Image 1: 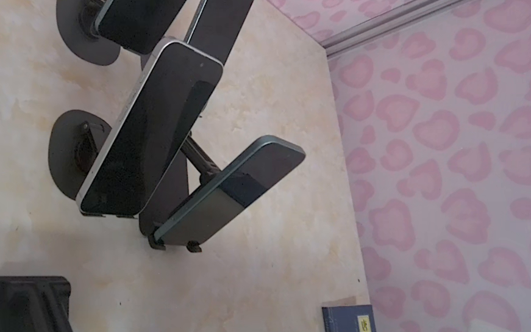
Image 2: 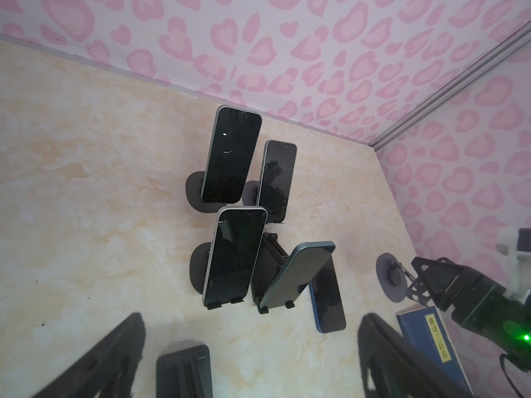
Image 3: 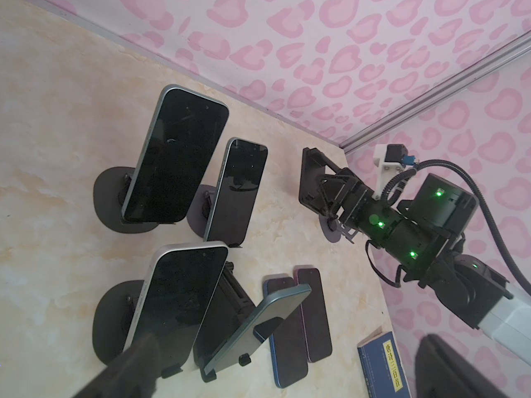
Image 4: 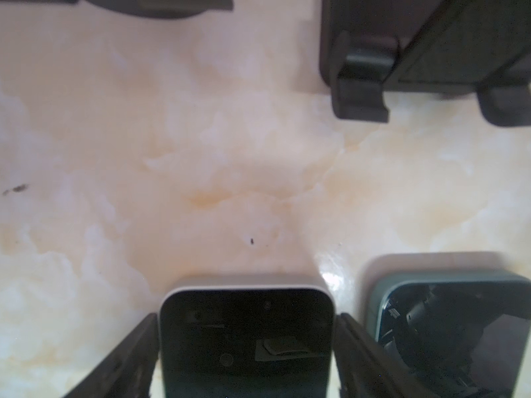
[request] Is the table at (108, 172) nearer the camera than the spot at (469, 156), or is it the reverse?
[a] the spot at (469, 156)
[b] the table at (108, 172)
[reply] b
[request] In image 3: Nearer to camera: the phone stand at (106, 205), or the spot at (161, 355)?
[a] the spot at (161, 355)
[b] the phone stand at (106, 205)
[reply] a
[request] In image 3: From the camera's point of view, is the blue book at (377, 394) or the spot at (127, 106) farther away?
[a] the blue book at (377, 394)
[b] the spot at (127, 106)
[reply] a
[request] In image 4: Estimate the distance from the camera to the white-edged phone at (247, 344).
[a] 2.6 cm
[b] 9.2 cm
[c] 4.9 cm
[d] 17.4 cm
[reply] b
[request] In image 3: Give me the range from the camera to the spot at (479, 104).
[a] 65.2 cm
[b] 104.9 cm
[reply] a
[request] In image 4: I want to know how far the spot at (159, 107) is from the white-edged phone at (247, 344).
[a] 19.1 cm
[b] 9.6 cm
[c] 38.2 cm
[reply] b
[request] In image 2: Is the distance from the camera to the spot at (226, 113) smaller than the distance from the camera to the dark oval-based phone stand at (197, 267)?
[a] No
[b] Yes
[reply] b
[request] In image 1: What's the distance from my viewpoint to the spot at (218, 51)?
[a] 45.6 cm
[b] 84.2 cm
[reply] a
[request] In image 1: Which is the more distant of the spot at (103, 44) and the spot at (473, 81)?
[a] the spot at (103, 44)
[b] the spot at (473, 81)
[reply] b
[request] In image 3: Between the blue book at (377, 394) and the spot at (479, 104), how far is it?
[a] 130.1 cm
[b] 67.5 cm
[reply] b
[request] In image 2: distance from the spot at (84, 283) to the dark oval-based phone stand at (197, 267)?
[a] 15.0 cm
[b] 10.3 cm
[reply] a
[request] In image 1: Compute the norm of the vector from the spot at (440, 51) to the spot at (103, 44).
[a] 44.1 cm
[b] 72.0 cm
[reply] b
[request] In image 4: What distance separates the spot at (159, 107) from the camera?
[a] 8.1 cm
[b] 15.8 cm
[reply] a
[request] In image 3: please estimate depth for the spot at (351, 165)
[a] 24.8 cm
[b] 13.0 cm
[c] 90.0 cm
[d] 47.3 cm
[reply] c
